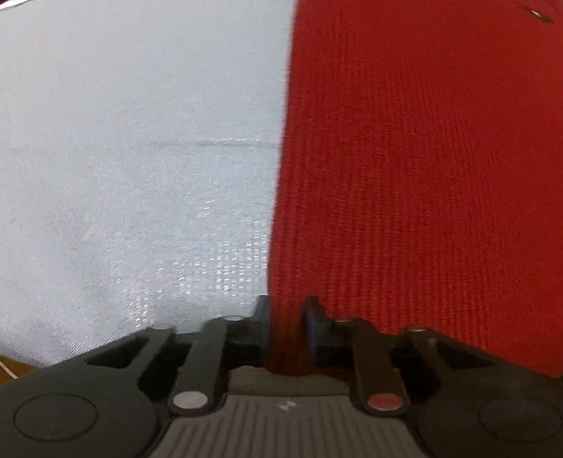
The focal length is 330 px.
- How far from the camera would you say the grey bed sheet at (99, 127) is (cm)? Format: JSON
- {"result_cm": 20.0}
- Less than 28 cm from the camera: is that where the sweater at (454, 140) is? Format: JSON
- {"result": true}
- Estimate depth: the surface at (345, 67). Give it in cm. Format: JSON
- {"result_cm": 21.1}
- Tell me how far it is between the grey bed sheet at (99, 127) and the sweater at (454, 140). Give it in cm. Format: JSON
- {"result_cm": 24.4}
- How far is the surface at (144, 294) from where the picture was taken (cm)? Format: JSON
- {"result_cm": 17.7}
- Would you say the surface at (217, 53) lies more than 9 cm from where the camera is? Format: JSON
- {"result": true}
